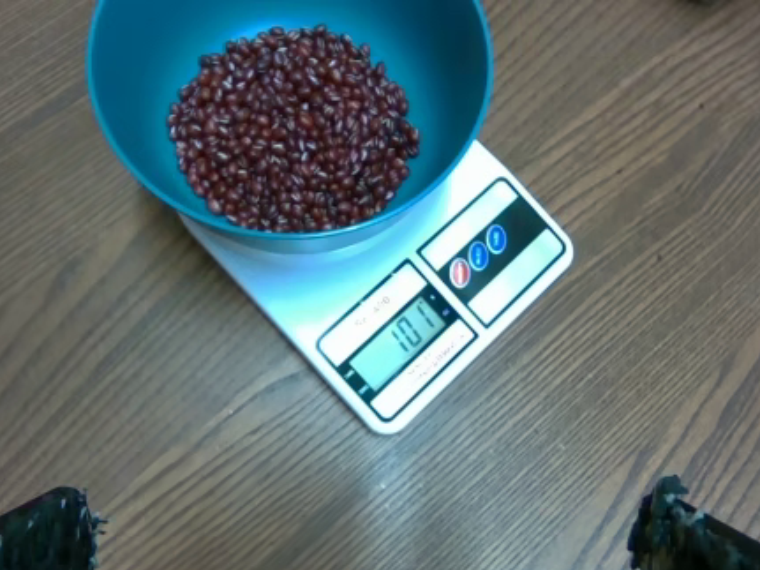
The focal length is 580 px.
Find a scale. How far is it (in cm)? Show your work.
Pixel: (392, 307)
Opposite edges: (284, 332), (486, 148)
Size in pixels = sqrt((486 - 284)^2 + (332 - 148)^2) = 273 px
Physical size ≈ 15.1 cm
Distance = focal length * physical size / size in pixels = 580 * 15.1 / 273 = 32.1 cm
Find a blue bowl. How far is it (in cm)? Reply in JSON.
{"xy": [427, 36], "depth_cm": 28.3}
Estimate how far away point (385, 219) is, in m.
0.221
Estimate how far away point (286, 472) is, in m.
0.293
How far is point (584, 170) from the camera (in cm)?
34.7
